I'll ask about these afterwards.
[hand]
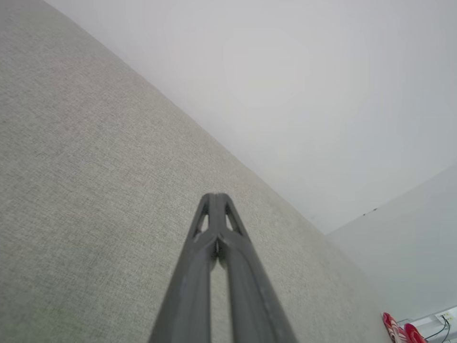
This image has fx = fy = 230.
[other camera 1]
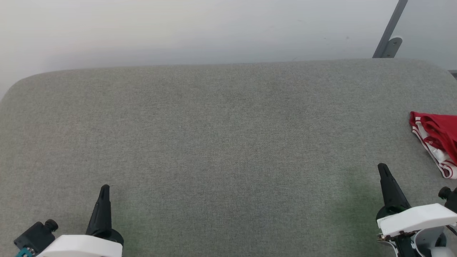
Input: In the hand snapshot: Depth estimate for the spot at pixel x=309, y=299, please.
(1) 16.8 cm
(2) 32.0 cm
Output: (2)
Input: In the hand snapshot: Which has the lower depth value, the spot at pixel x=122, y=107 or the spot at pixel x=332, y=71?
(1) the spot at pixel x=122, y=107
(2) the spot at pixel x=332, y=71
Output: (1)
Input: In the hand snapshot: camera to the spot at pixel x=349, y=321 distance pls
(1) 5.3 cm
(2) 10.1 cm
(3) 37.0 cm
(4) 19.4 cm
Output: (3)
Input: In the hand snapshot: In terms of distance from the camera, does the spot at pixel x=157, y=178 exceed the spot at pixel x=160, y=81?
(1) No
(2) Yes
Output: (1)
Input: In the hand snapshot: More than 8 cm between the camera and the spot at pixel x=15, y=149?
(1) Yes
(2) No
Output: (1)
